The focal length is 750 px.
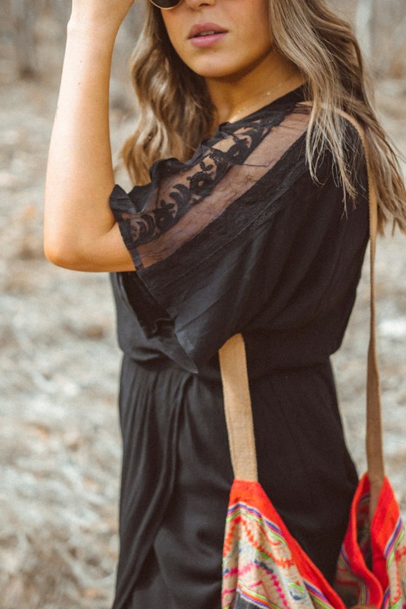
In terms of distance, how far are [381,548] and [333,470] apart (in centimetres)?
17

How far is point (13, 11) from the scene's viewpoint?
1015cm

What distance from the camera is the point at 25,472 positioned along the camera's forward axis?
3.44 meters

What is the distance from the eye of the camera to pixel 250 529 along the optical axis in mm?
1248

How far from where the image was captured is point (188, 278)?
1.22 m

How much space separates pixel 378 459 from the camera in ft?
4.79

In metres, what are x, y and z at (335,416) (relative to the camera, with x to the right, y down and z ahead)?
(0.27, 0.23, 1.52)

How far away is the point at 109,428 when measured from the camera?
148 inches

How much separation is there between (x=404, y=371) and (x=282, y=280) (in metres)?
3.01

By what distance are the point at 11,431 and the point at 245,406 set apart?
2.67 metres

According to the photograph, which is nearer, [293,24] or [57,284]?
[293,24]

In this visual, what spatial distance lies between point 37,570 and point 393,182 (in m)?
2.15

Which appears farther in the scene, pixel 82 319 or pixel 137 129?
pixel 82 319

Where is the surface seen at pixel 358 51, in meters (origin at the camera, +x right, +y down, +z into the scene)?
(0.31, -0.50, 1.46)

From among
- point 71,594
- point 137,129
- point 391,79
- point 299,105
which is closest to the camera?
point 299,105

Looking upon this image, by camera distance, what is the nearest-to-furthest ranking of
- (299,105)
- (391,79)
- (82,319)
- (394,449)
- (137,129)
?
(299,105)
(137,129)
(394,449)
(82,319)
(391,79)

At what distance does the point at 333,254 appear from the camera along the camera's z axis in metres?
1.32

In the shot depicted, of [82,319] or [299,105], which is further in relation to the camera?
[82,319]

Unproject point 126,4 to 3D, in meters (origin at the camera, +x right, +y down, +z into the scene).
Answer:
(-0.13, -0.52, 1.29)

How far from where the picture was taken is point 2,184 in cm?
678

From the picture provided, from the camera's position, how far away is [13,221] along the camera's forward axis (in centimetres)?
605

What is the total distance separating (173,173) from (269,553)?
25.8 inches

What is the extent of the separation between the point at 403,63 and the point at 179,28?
27.2 ft
